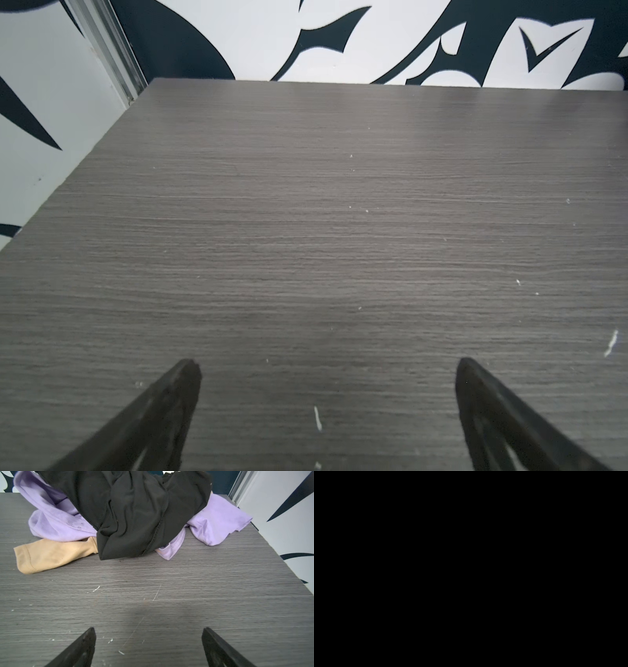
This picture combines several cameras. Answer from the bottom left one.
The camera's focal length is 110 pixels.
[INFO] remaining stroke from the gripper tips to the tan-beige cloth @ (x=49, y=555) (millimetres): 116
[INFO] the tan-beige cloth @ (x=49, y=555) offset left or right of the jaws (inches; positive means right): -6.6
